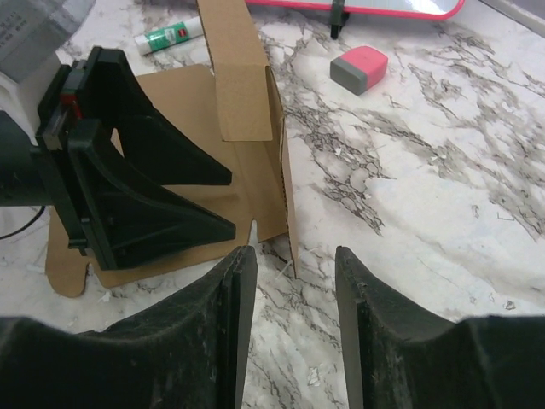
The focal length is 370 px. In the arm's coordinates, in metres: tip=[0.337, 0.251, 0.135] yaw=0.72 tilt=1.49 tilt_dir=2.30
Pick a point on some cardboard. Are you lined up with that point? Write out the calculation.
Cardboard: pixel (223, 108)
Going straight down, the gripper lands at: (301, 340)
Offset right in the image ≈ -0.030 m
Offset up in the image ≈ 0.051 m
Image right, in the arm's axes = (cos(yaw), sin(yaw)) = (cos(0.72), sin(0.72)) = (0.752, 0.659)
Image up, in the arm's axes = (-sin(yaw), cos(yaw)) = (-0.659, 0.752)
Move = offset right * image right + offset up * image up = -0.030 * (0.752, 0.659) + 0.051 * (-0.659, 0.752) = (-0.056, 0.019) m
Goal = tip + move = (0.337, 0.251) + (-0.056, 0.019) = (0.281, 0.270) m
Distance to move = sqrt((-0.056)^2 + 0.019^2) = 0.059 m
Lined up (within 0.02 m)? 0.059 >= 0.02, so no
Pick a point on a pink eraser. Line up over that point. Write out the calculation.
Pink eraser: pixel (359, 66)
Going straight down, the gripper lands at: (301, 340)
Offset right in the image ≈ 0.056 m
Offset up in the image ≈ 0.261 m
Image right, in the arm's axes = (cos(yaw), sin(yaw)) = (cos(0.72), sin(0.72)) = (0.752, 0.659)
Image up, in the arm's axes = (-sin(yaw), cos(yaw)) = (-0.659, 0.752)
Move = offset right * image right + offset up * image up = 0.056 * (0.752, 0.659) + 0.261 * (-0.659, 0.752) = (-0.130, 0.233) m
Goal = tip + move = (0.337, 0.251) + (-0.130, 0.233) = (0.207, 0.484) m
Distance to move = sqrt((-0.130)^2 + 0.233^2) = 0.267 m
Lined up before moving (within 0.02 m)? 0.267 >= 0.02, so no
